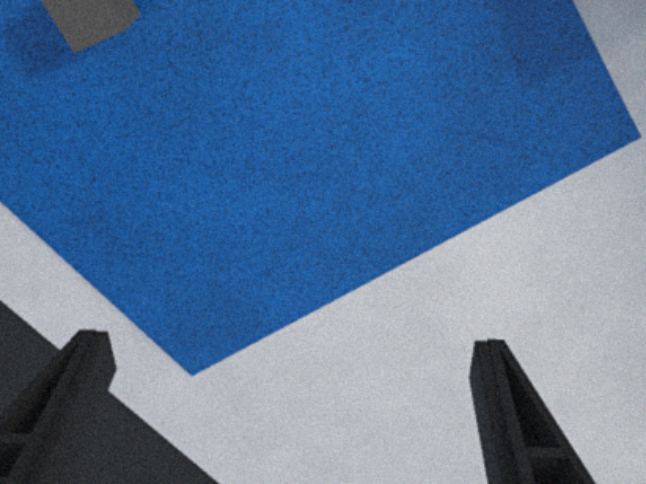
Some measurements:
Give an estimate of the distance between the cube near (91, 7) and pixel (387, 329). Report lengths in cm. Round it.
About 27 centimetres
Depth ordering question: the cube near (91, 7) in front of pixel (143, 102) relative to the camera?
Yes
distance from camera to pixel (247, 205), in cm? Round it.
About 40 centimetres
Tell me how far into the scene pixel (566, 49) sits, measured from the camera. Report lengths in cm. Round it.
About 34 centimetres
Checking: how far is pixel (544, 76) from my camera right now, in cm? Round it.
About 35 centimetres
